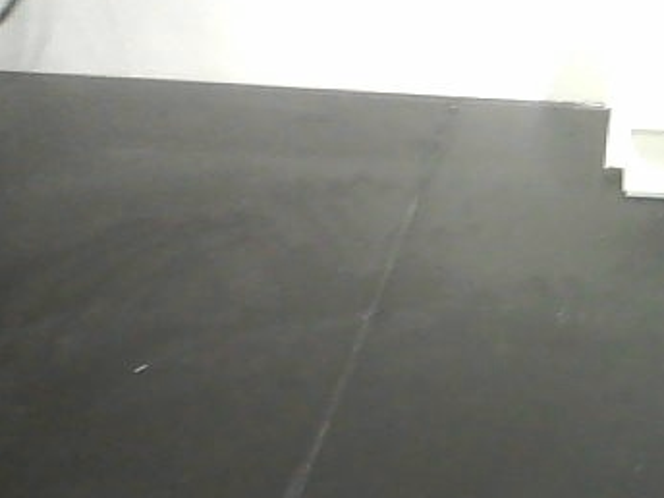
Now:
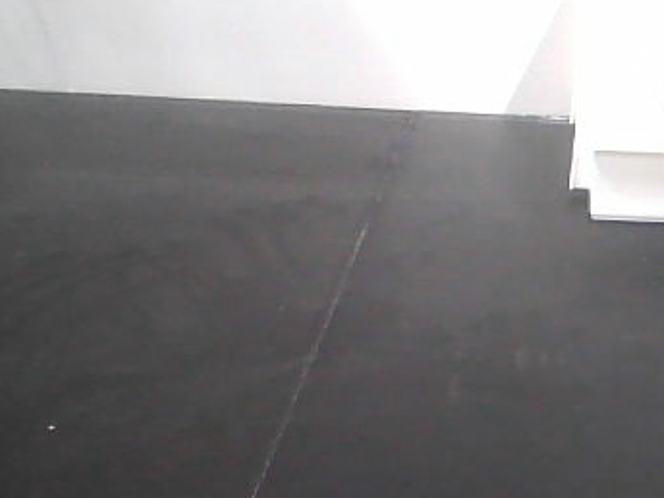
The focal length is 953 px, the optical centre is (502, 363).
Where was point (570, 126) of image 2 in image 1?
[604, 111]
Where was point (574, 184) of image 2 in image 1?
[608, 164]
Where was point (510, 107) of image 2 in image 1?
[548, 94]
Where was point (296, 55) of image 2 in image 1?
[346, 43]
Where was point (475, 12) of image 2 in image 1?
[517, 3]
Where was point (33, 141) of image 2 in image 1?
[104, 122]
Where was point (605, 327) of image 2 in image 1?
[638, 291]
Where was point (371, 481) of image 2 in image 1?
[427, 417]
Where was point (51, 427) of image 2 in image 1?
[137, 368]
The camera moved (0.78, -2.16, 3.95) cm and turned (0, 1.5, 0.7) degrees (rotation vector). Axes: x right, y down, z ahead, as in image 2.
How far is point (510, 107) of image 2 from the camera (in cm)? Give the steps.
Match in image 1: (548, 94)
Lens distortion: small
Corrected for the turn = (548, 94) rotated by (0, -1.5, -0.7) degrees = (520, 94)
Parallax in y = 94 − 107 = -13 px
Pixels from centre = 94 − 363 = -269 px
Depth = (focal length × move down − pixels from centre × move ahead) / parallax = (953 × (-2.16) − (-269) × 3.95) / (-13) = (-2058.48 − (-1062.55)) / (-13) = -995.93 / (-13) = 76.6 cm
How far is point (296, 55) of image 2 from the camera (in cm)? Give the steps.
Match in image 1: (346, 43)
Lens distortion: small
Corrected for the turn = (346, 43) rotated by (0, -1.5, -0.7) degrees = (316, 44)
Parallax in x = 316 − 296 = 20 px
Pixels from centre = 316 − 502 = -186 px
Depth = (focal length × move right − pixels from centre × move ahead) / parallax = (953 × 0.78 − (-186) × 3.95) / 20 = (743.34 − (-734.7)) / 20 = 1478.04 / 20 = 73.9 cm
